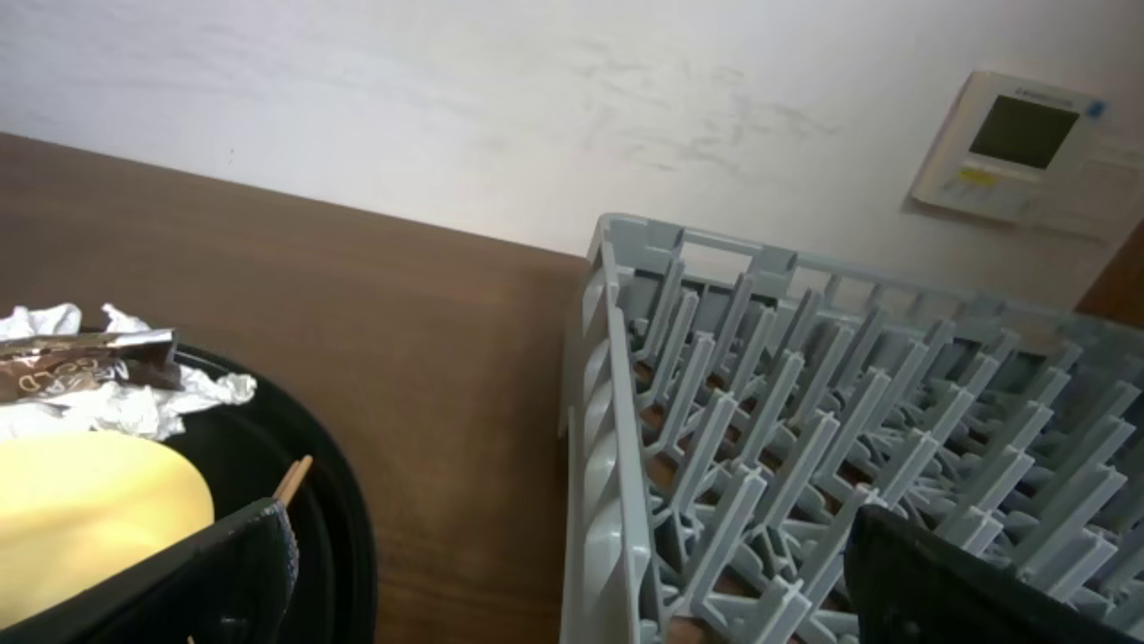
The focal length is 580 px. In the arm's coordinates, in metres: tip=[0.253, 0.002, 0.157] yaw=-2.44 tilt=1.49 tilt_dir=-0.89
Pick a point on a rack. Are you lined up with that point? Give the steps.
Rack: pixel (807, 430)
Where the gripper would land if lowered vertically: below the image
Offset right in the image ≈ 0.138 m
Offset up in the image ≈ 0.159 m
Image right, in the arm's axes = (cos(yaw), sin(yaw)) = (cos(-2.44), sin(-2.44)) = (-0.764, -0.645)
Image up, in the arm's axes = (-sin(yaw), cos(yaw)) = (0.645, -0.764)
Move = offset right × image right + offset up × image up = 0.138 × (-0.764, -0.645) + 0.159 × (0.645, -0.764) = (-0.003, -0.210) m
Target = tip + move = (0.253, 0.002) + (-0.003, -0.210) = (0.250, -0.208) m
Distance to move = √((-0.003)² + (-0.210)²) = 0.210 m
Lined up (within 0.02 m)? 0.210 ≥ 0.02, so no
